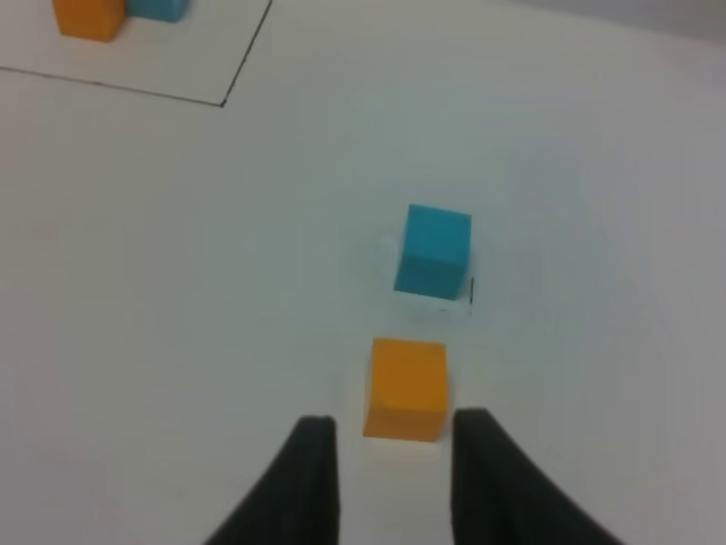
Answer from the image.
- Euclidean the spot at pixel column 421, row 93–the blue cube near column 433, row 253: 213 millimetres
- camera depth of the spot at pixel column 414, row 285: 432 millimetres
- the orange cube near column 407, row 390 range from camera: 350 millimetres
- the spot at pixel column 430, row 351 / the orange cube near column 407, row 390 distance: 26 millimetres
